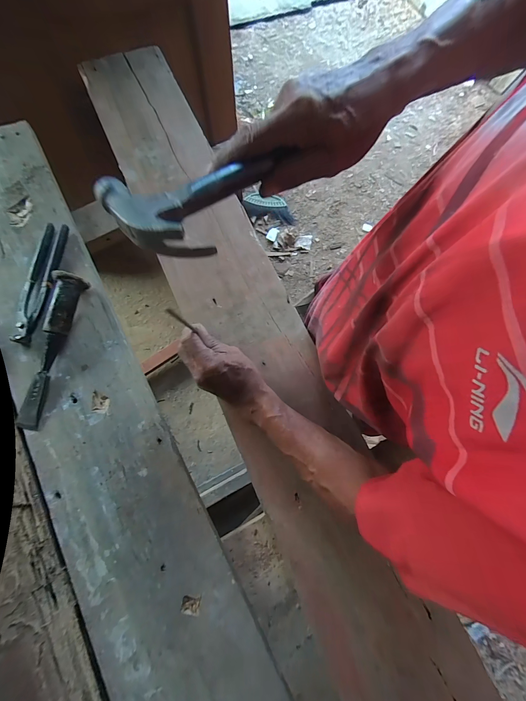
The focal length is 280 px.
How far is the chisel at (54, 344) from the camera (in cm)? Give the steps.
Endpoints: (73, 273), (34, 431)
Actual size ≈ 24.7 cm
Size in pixels = sqrt((73 - 34)^2 + (431 - 273)^2) = 163 px
Distance = focal length * actual size / size in pixels = 280 * 24.7 / 163 = 42.4 cm
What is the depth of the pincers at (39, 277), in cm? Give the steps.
Endpoints: (61, 225), (19, 344)
Actual size ≈ 21.2 cm
Size in pixels = sqrt((61 - 19)^2 + (344 - 225)^2) = 126 px
Distance = focal length * actual size / size in pixels = 280 * 21.2 / 126 = 47.1 cm
